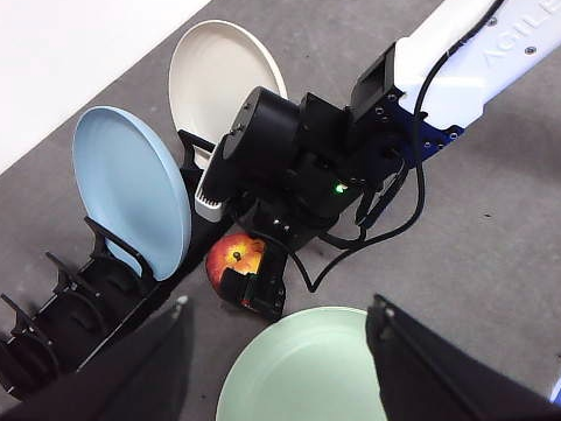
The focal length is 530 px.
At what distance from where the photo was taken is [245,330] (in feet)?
1.845

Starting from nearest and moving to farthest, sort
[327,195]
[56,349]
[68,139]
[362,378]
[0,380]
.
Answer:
[327,195], [362,378], [0,380], [56,349], [68,139]

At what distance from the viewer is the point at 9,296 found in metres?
0.675

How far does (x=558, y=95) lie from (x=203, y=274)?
1.577 feet

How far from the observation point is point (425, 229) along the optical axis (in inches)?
22.81

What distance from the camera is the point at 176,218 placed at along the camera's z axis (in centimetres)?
54.4

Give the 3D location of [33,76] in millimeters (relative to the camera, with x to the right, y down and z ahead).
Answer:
(-382, -207, 822)

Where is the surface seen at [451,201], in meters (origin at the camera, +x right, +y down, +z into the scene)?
(0.192, -0.010, 0.593)

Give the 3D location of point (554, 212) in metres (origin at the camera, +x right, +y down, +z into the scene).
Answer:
(0.284, 0.002, 0.552)

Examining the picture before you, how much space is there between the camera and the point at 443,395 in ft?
0.305

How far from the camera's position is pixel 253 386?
1.677 ft

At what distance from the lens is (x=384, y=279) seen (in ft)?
1.823

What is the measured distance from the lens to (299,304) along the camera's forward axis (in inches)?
22.16

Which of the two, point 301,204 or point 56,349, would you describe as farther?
point 56,349

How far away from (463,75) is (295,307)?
12.40 inches

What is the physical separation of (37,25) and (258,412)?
2.129ft

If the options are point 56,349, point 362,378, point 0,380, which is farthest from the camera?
point 56,349

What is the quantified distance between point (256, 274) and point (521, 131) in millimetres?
363

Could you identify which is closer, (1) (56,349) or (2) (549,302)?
(2) (549,302)

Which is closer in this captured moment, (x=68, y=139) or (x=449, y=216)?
(x=449, y=216)

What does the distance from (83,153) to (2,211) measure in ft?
0.813

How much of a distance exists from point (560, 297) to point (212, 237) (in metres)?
0.373

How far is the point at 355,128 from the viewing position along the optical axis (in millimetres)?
370
